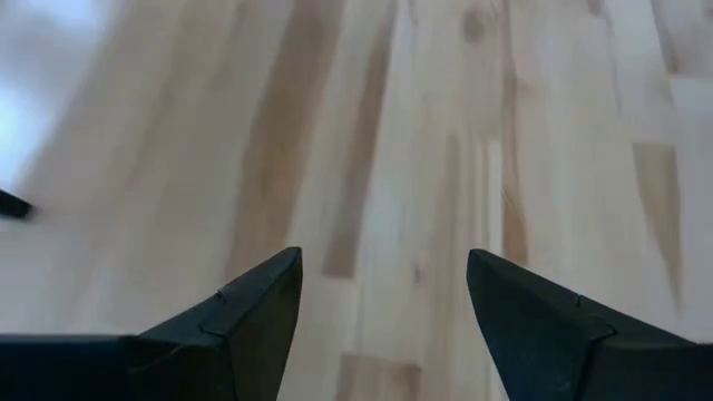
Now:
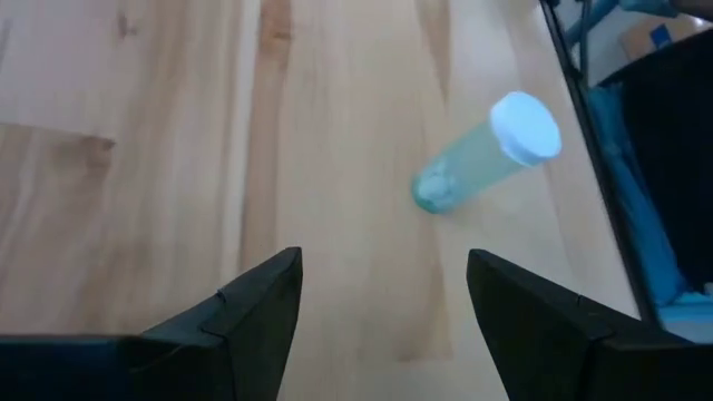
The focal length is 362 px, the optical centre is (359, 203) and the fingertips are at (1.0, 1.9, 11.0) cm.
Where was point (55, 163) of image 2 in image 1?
[394, 384]
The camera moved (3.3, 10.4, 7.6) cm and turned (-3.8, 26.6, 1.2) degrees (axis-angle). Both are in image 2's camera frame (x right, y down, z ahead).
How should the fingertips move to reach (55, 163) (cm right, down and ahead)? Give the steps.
Match in image 1: (394, 384)
Lens distortion: small
Corrected for the turn = (394, 384) rotated by (3.8, -26.6, -1.2) degrees = (225, 366)
Parallax in y = 366 - 163 = 203 px
Pixels from centre = 366 - 203 = 163 px
Depth = (focal length × move down - pixels from centre × move ahead) / parallax = (362 × 10.4 - 163 × 7.6) / 203 = (3764.8 - 1238.8) / 203 = 2526 / 203 = 12.4 cm
Right of the camera ≈ -10.6 cm
Down from the camera ≈ -1.4 cm
From the fingertips = (right, down, depth) - fingertips = (-10.6, -1.4, 12.4) - (1.0, 1.9, 11.0) = (-11.6, -3.3, 1.4) cm
Would the fingertips close on that exact spot? no
